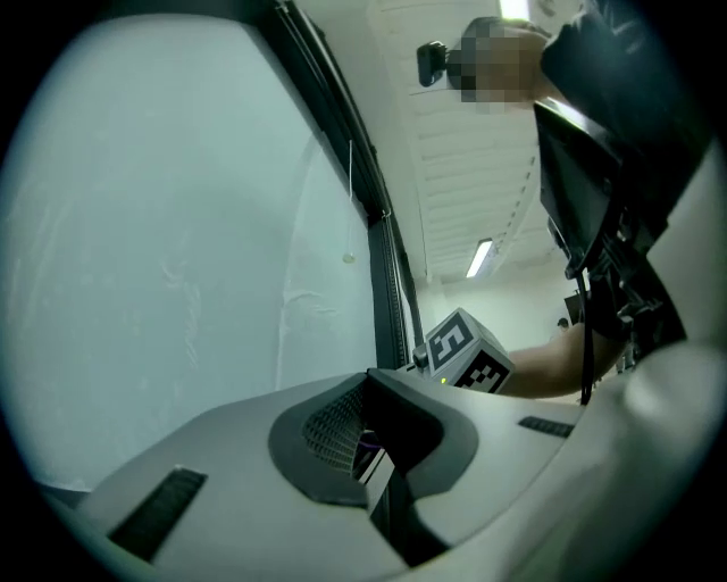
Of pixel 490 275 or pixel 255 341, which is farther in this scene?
pixel 490 275

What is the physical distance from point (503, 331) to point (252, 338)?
3818 mm

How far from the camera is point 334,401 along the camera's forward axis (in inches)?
2.90

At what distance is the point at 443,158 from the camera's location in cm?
127.4

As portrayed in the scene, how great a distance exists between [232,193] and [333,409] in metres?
0.218

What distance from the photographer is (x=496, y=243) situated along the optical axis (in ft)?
7.744

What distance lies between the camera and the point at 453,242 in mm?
2392

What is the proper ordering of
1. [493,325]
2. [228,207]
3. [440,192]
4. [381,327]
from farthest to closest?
[493,325]
[440,192]
[381,327]
[228,207]

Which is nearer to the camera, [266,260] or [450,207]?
[266,260]

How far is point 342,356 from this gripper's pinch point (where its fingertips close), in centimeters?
22.9

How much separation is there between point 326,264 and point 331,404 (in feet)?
0.935

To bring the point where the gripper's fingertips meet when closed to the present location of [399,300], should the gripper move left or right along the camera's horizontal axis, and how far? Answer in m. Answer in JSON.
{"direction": "right", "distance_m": 0.110}

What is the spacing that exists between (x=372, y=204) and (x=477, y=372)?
0.696 meters

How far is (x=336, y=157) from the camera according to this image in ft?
1.562

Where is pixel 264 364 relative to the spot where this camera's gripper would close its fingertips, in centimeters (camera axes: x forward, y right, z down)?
(4.5, -11.3, 2.3)

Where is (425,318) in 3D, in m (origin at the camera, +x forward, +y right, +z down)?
(3.077, 1.121, 0.522)

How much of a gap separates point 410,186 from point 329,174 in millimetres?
1333

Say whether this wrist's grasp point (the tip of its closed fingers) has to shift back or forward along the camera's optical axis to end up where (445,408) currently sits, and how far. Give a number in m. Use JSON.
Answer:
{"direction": "back", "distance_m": 0.049}

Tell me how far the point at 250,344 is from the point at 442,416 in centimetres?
16.9

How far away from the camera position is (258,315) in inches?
6.40

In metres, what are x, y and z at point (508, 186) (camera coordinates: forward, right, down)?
(1.457, 1.655, -1.206)

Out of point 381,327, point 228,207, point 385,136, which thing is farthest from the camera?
point 385,136

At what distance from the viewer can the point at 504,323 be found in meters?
2.743

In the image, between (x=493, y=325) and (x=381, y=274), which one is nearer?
(x=381, y=274)

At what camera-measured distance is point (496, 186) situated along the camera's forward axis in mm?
1484

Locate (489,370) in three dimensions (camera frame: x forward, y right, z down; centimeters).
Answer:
(12.9, 11.3, 7.3)

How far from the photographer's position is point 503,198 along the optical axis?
1603 millimetres
